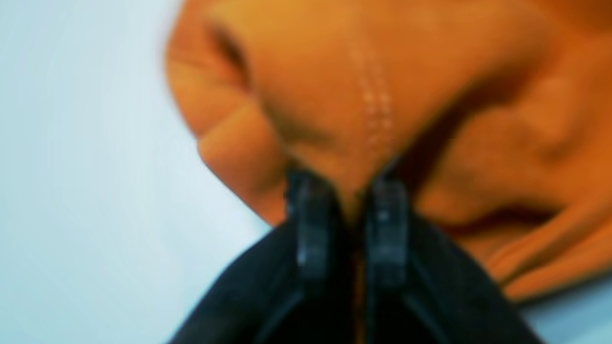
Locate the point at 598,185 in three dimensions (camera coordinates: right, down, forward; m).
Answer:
(0.072, 0.003, 0.128)

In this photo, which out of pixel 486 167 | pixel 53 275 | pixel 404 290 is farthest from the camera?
pixel 53 275

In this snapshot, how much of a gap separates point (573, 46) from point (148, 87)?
0.411ft

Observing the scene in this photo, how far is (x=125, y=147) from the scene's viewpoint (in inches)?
7.07

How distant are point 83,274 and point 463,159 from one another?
123 mm

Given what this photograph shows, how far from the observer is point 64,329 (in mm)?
175

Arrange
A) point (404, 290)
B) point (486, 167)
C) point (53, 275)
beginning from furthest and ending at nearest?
1. point (53, 275)
2. point (486, 167)
3. point (404, 290)

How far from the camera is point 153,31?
0.182 meters

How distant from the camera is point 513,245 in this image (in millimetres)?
129

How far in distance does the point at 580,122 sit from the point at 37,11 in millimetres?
170

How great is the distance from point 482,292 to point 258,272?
35 millimetres

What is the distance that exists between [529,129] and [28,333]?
16.3 centimetres

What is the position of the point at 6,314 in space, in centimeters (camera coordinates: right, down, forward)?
(-9.6, 4.6, 17.9)

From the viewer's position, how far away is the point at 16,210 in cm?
18.4

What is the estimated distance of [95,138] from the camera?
0.598 ft

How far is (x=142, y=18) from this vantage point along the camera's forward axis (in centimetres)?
18.4

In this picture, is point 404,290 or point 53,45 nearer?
point 404,290

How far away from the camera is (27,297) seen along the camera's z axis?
179mm

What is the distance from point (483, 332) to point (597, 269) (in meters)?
0.074

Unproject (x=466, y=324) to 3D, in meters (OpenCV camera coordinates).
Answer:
(0.022, 0.021, 0.071)

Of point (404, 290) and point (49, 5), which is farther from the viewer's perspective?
point (49, 5)

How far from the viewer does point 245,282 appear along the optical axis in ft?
0.277

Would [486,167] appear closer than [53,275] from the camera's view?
Yes
